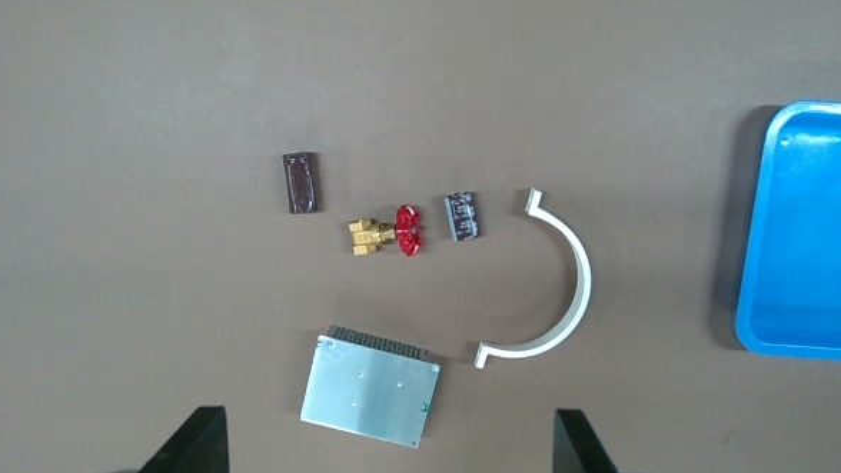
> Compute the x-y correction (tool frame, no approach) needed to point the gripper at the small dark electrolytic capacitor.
You'd go 5 centimetres right and 4 centimetres up.
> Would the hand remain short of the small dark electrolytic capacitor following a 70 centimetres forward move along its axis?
No.
